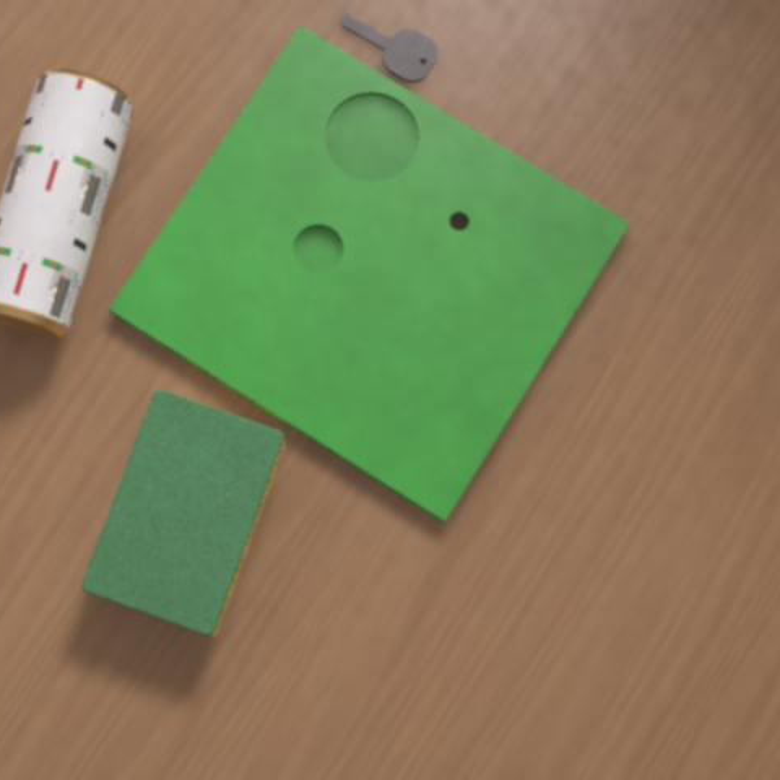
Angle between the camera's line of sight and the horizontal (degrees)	80
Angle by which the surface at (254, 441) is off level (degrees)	0
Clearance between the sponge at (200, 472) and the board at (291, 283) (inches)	0.3
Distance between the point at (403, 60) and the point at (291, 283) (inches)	5.6
